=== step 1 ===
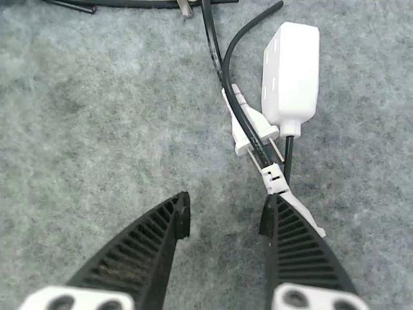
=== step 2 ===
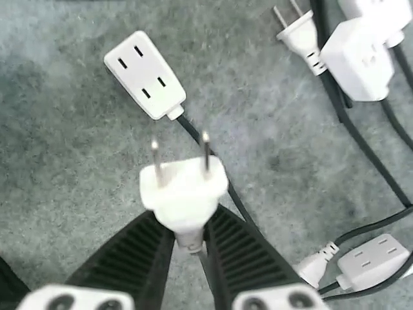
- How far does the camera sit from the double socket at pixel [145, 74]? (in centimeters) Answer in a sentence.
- It's 17.3 cm away.
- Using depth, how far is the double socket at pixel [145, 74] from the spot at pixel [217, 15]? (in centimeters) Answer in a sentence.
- I get 6.2 cm.
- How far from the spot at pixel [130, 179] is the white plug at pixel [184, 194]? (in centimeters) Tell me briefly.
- roughly 11.7 cm
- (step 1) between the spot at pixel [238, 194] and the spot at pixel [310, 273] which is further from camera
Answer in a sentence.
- That would be the spot at pixel [238, 194].
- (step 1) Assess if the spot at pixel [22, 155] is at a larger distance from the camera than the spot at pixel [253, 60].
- No
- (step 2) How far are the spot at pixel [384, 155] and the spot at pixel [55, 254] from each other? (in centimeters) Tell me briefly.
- ~26.1 cm
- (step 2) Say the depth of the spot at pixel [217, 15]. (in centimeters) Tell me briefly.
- 18.8 cm from the camera.
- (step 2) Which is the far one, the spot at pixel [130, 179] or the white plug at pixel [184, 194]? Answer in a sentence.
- The spot at pixel [130, 179] is the more distant one.
